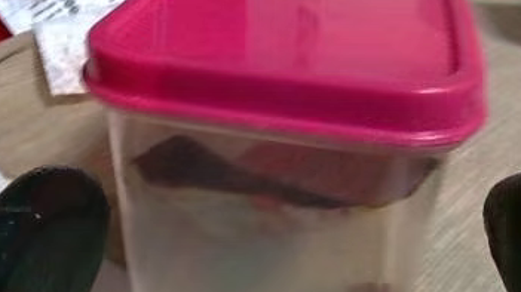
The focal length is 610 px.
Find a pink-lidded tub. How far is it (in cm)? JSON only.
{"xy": [284, 148], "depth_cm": 9.4}
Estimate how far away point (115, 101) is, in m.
0.094
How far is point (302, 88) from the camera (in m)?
0.088
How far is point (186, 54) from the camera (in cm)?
9.4
